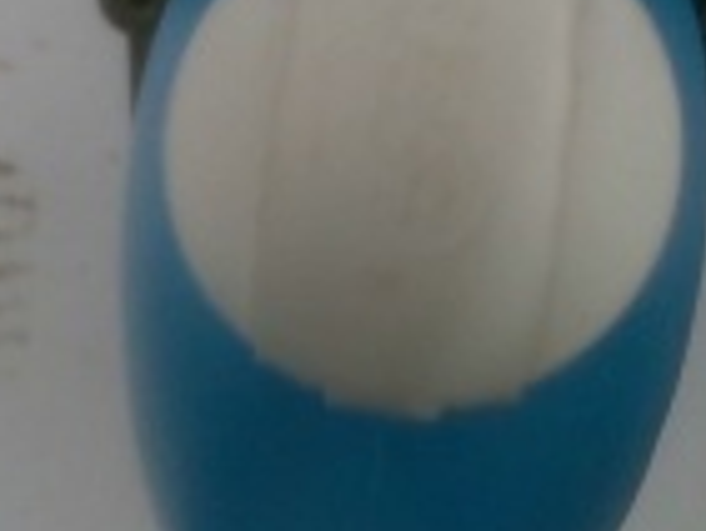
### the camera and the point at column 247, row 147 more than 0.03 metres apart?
yes

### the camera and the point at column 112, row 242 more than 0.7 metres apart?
no

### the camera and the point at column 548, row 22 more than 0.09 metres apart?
no

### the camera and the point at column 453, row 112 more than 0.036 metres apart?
yes

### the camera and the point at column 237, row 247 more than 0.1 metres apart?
no

